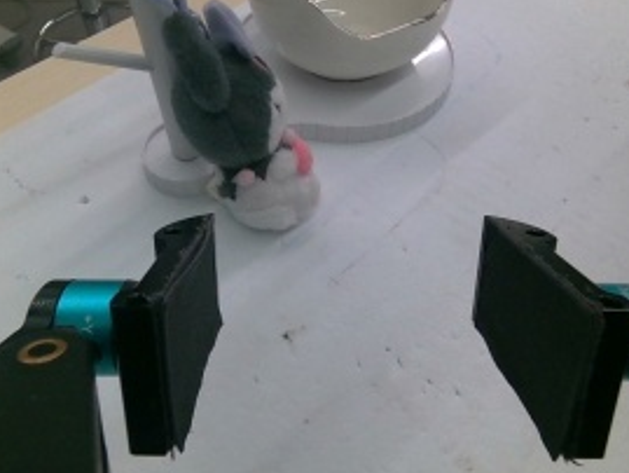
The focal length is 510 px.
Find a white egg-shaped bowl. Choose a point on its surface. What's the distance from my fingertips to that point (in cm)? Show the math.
Where the fingertips would meet: pixel (342, 263), depth ≈ 11.4 cm
White egg-shaped bowl: pixel (349, 3), depth ≈ 36.7 cm
Ahead = object depth − fingertip depth = 36.7 − 11.4 = 25.3 cm
Right of the fingertips ≈ 2.7 cm
Down from the fingertips ≈ -17.1 cm
Distance = √(ahead² + right² + down²) = √(25.3² + 2.7² + (-17.1)²) = 30.7 cm
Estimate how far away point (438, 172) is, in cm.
32.8
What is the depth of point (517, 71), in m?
0.387
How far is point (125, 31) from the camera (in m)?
0.439
